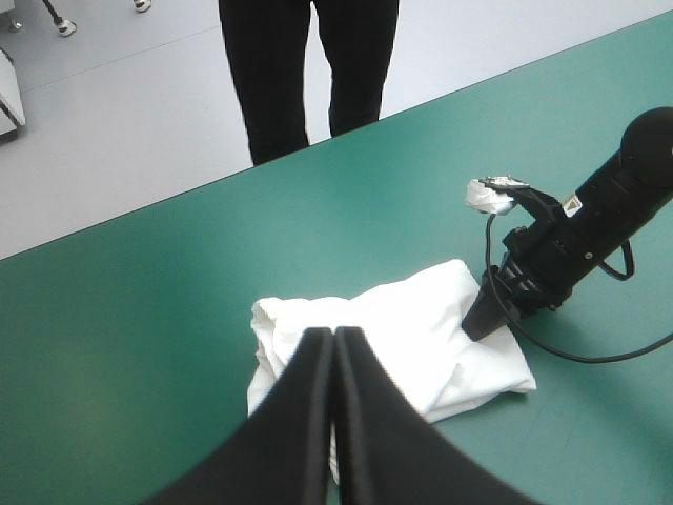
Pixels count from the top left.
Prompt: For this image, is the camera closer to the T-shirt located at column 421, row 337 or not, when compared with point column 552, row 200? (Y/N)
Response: N.

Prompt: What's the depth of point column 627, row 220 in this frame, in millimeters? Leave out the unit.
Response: 396

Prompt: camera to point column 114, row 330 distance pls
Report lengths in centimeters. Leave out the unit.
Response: 58.6

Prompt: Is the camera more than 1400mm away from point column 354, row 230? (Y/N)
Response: N.

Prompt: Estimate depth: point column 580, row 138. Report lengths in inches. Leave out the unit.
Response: 26.1

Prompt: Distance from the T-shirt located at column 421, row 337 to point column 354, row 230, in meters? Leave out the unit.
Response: 0.156

